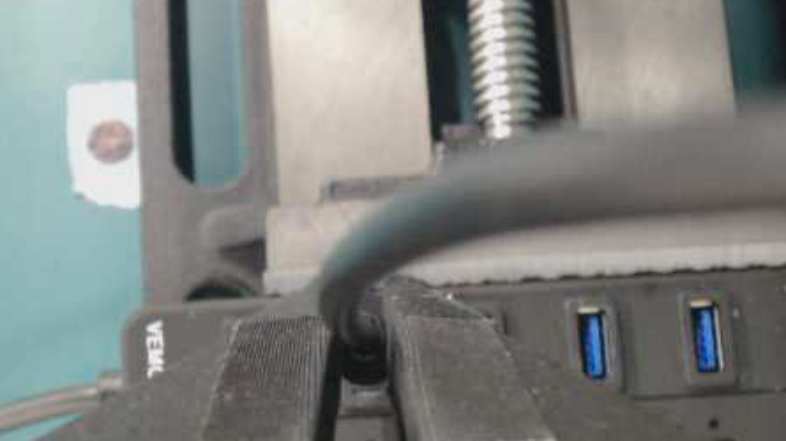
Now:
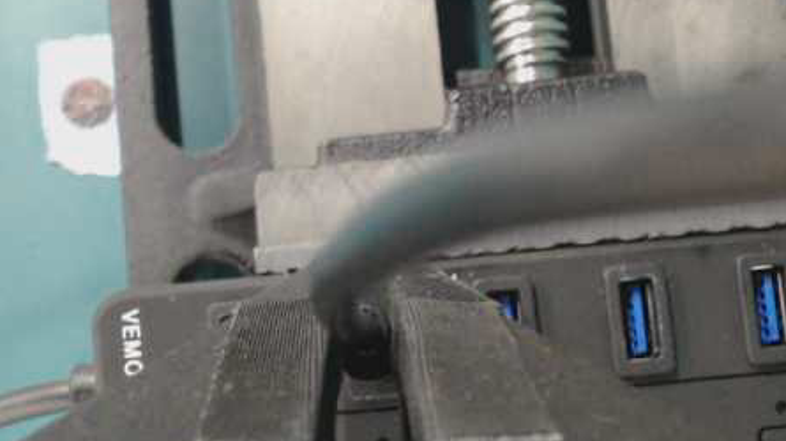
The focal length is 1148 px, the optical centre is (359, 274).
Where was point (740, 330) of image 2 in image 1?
[681, 357]
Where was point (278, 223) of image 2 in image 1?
[285, 251]
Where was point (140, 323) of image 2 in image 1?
[163, 335]
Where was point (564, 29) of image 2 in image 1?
[536, 93]
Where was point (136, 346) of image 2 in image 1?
[159, 354]
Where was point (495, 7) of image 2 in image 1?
[477, 72]
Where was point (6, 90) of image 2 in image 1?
[37, 128]
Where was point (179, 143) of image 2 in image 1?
[192, 181]
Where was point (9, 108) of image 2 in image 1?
[40, 144]
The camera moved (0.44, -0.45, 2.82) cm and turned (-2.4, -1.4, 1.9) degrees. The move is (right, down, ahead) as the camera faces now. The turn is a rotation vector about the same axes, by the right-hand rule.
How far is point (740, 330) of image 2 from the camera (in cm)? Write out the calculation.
Same point in image 1: (681, 357)
Lens distortion: small
With the camera's turn undone = (681, 357) rotated by (2.4, 1.4, -1.9) degrees = (713, 298)
Parallax in y = 298 - 330 = -32 px
Pixels from centre = 298 - 274 = 24 px
Depth = (focal length * move down - pixels from centre * move ahead) / parallax = (1148 * (-0.45) - 24 * 2.82) / (-32) = (-516.6 - 67.68) / (-32) = -584.28 / (-32) = 18.3 cm
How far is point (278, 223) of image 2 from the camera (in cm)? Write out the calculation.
Same point in image 1: (285, 251)
Lens distortion: small
With the camera's turn undone = (285, 251) rotated by (2.4, 1.4, -1.9) degrees = (312, 205)
Parallax in x = 312 - 278 = 34 px
Pixels from centre = 312 - 359 = -47 px
Depth = (focal length * move right - pixels from centre * move ahead) / parallax = (1148 * 0.44 - (-47) * 2.82) / 34 = (505.12 - (-132.54)) / 34 = 637.66 / 34 = 18.8 cm
